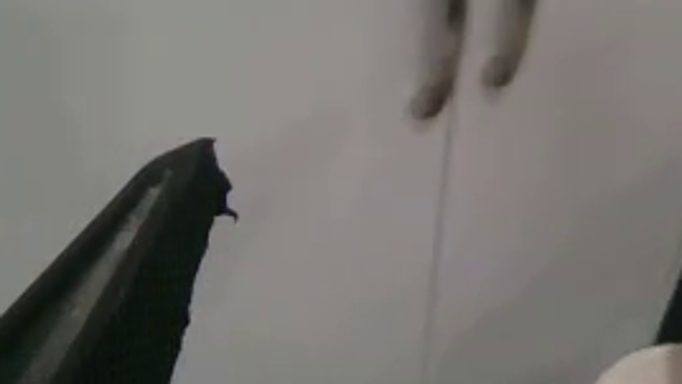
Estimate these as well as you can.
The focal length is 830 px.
What is the distance between the camera and the spot at pixel (655, 80)? Give it in meters. A rough figure will do. Number only. 0.33
In terms of depth, which comes first from the camera: the spot at pixel (299, 105) or the spot at pixel (474, 357)? spot at pixel (299, 105)
What's the depth to the spot at pixel (360, 100)? Give it in meters. A rough figure will do. Number only. 0.23
Based on this photo, what's the distance between the spot at pixel (655, 80) and the spot at pixel (349, 153)? Give it in meters. A rough figure will do. Number only. 0.17
How far does the camera sit from the spot at pixel (286, 153)? Give it in meters. A rough figure will do. Number only. 0.22
Are the camera and the spot at pixel (444, 77) separated by more than 0.6 m? Answer yes or no. No.
Can you tell how far the spot at pixel (349, 153) is from the camera? Give it in meters. A rough figure will do. Number only. 0.23
